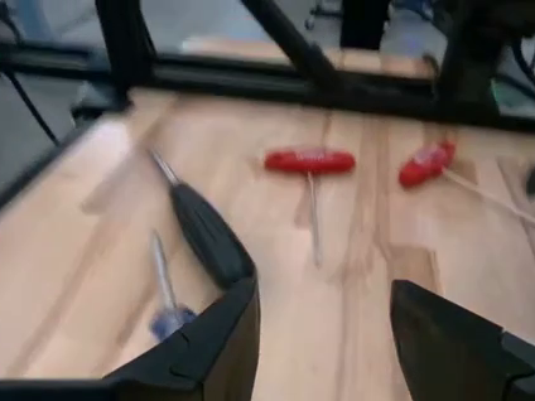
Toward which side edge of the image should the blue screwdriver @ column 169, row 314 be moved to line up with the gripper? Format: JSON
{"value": "right"}
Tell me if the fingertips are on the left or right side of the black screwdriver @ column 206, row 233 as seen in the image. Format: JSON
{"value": "right"}
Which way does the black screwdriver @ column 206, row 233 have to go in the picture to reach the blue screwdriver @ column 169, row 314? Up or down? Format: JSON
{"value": "down"}
